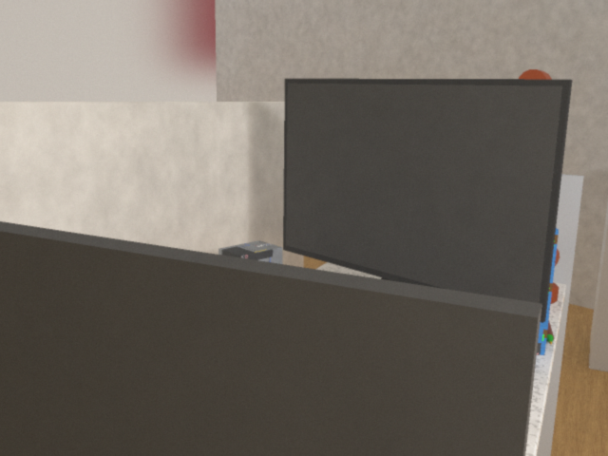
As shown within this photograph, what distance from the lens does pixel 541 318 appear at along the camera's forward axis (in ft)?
2.761

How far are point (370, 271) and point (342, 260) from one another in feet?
0.223

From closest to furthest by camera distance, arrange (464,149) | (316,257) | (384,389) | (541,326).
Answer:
1. (384,389)
2. (464,149)
3. (541,326)
4. (316,257)

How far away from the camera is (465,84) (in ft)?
2.875

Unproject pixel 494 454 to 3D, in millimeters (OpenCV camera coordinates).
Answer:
(87, 104, 272)

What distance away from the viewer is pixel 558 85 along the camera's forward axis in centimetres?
78.0

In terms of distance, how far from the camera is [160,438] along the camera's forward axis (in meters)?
0.363

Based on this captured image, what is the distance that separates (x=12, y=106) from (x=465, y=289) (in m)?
0.699

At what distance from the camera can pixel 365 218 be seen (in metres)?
1.050

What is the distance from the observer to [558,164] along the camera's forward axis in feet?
2.606

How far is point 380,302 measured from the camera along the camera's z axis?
0.282m

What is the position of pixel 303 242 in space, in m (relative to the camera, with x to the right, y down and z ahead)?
(-0.001, 0.029, 1.171)

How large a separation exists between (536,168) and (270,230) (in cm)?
80.6

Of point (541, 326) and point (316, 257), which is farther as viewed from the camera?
point (316, 257)

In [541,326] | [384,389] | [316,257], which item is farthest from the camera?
[316,257]

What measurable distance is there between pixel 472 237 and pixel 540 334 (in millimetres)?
231

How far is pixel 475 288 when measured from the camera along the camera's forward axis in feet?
2.991

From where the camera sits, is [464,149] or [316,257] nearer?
[464,149]

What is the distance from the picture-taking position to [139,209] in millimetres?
1067

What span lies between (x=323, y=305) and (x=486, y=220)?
2.110 feet

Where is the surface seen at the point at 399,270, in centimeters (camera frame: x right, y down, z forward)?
(16.2, 7.2, 101.2)

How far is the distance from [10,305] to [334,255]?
758 mm
